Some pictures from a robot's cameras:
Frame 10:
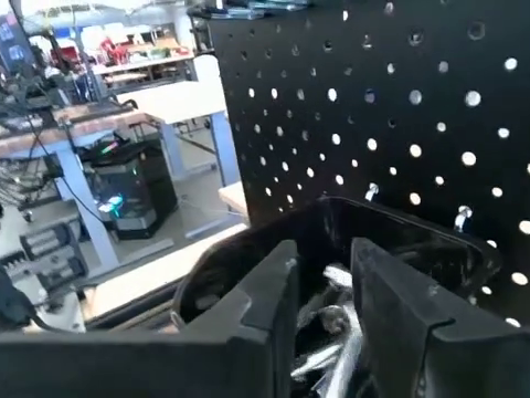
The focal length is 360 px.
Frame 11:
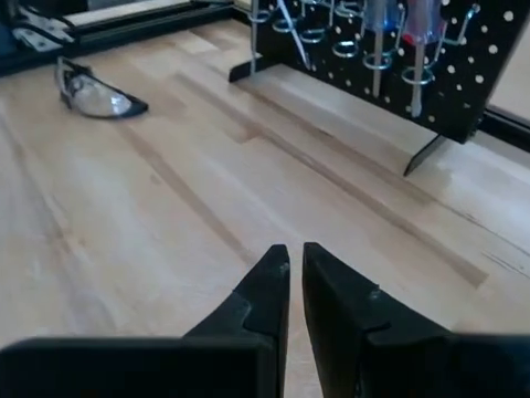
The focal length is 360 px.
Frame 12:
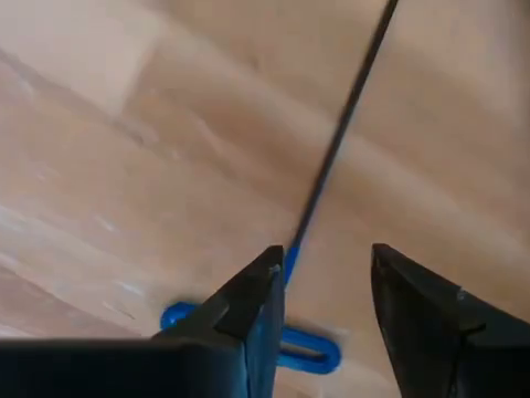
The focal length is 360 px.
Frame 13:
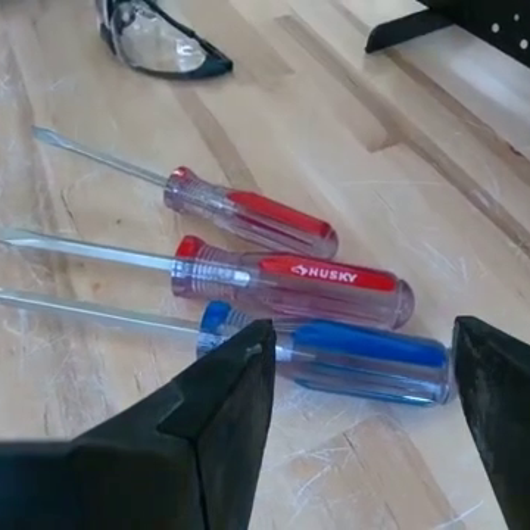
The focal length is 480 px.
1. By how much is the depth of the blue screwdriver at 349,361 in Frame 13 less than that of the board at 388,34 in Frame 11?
5.3 inches
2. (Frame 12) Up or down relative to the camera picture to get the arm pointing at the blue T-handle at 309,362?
down
